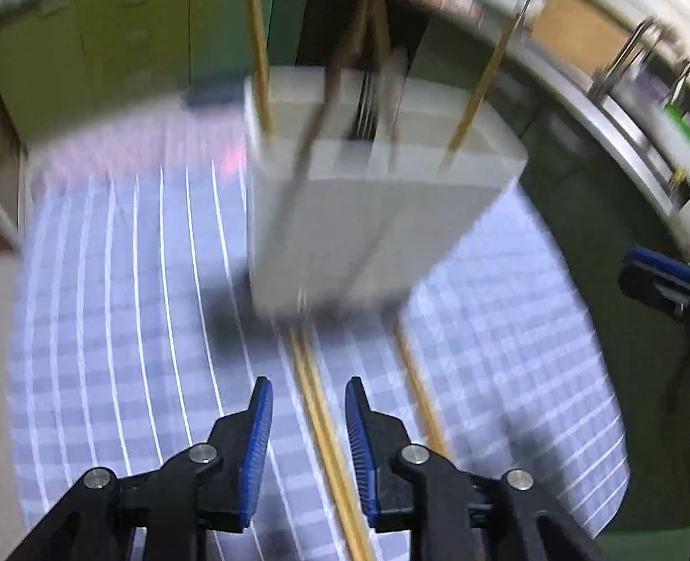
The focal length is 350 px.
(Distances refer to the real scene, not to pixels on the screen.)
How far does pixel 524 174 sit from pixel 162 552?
941 mm

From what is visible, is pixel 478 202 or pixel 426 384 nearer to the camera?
pixel 478 202

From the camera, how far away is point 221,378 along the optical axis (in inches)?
8.90

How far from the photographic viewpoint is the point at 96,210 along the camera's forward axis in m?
0.265

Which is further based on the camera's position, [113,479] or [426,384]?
[426,384]

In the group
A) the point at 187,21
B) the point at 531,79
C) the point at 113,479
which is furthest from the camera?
the point at 187,21

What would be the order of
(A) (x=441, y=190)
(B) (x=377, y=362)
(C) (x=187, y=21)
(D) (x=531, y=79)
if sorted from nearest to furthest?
(A) (x=441, y=190) → (B) (x=377, y=362) → (D) (x=531, y=79) → (C) (x=187, y=21)

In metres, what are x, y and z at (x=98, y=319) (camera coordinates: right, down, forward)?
(-0.189, 0.028, 0.220)

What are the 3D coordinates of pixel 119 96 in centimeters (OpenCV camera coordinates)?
(-100.2, -87.7, 119.4)

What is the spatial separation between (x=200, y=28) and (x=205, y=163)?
4.580 ft

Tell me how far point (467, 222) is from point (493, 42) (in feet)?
2.550

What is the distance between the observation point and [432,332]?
288mm

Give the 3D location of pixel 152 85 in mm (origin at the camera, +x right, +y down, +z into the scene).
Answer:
(-866, -938, 1270)

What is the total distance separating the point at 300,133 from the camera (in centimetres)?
17.5

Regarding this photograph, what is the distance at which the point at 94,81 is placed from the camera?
3.391 ft

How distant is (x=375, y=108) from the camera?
0.173m

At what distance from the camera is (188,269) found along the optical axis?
0.260 metres

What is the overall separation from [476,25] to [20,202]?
1694mm

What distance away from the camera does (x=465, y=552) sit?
47mm

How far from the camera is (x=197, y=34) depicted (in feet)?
3.864

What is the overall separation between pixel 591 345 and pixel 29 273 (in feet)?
1.965

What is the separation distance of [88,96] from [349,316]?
162.0 centimetres

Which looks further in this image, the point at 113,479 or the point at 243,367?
the point at 243,367
